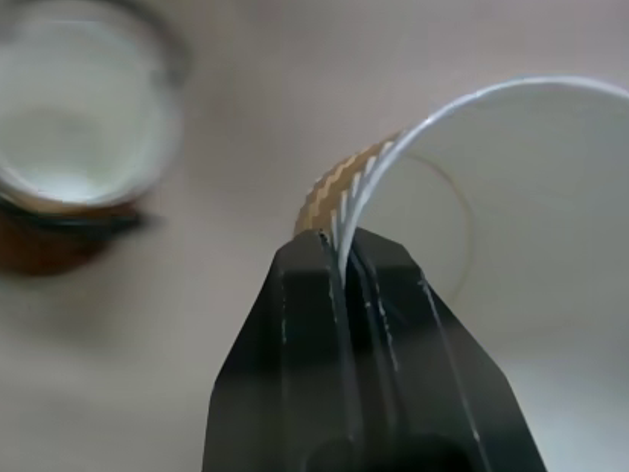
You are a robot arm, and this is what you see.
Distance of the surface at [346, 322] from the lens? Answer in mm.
~70 millimeters

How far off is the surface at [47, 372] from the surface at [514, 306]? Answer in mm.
~231 millimeters

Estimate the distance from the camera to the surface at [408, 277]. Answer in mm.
~76 millimeters

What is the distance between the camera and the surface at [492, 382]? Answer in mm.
~67 millimeters

